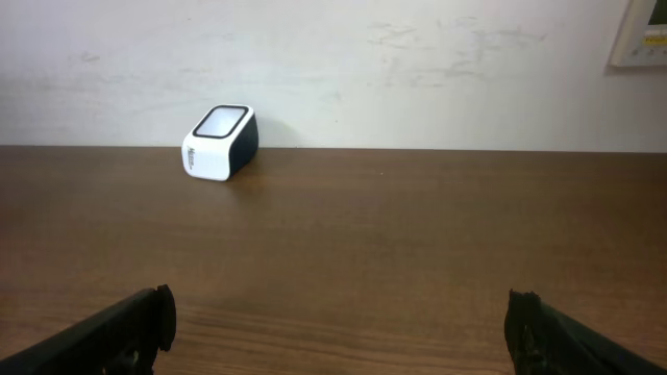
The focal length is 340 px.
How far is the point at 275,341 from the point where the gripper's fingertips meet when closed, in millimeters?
214

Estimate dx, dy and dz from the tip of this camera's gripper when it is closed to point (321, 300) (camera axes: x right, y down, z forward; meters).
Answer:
(-0.008, 0.073, 0.223)

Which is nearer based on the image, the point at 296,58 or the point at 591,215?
the point at 591,215

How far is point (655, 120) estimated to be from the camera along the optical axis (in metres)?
0.544

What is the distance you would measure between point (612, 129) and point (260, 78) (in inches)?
23.80

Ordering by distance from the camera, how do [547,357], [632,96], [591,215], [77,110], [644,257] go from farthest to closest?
[77,110]
[632,96]
[591,215]
[644,257]
[547,357]

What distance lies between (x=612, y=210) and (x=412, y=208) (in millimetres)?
252

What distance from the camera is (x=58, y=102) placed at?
2.221ft

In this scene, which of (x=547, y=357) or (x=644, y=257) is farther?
(x=644, y=257)

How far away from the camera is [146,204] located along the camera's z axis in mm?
487

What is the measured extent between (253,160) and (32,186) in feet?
1.187

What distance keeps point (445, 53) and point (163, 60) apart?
490mm

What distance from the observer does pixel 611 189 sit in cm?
47.2

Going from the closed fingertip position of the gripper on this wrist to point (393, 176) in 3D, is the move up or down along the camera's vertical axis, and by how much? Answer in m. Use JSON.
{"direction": "up", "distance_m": 0.050}

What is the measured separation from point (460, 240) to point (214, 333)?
10.85 inches

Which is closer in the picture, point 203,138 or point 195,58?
point 203,138

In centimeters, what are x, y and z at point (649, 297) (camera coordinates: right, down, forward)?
(29.1, 10.1, 30.6)

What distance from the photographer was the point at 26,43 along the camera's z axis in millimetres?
625

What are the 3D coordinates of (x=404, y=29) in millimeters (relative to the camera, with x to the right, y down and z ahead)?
(117, -246, 528)

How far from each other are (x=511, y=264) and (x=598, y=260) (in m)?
0.091

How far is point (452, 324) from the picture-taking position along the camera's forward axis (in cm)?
28.9

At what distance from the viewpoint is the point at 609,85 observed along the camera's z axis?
529mm

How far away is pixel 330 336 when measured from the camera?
0.929 ft

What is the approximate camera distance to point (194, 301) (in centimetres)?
32.4

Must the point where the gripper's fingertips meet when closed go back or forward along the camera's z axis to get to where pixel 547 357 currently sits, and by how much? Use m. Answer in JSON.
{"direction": "back", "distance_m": 0.017}

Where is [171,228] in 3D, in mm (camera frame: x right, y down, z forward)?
(-203, 54, 431)

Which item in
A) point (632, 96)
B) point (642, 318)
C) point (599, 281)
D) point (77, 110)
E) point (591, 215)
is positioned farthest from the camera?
point (77, 110)
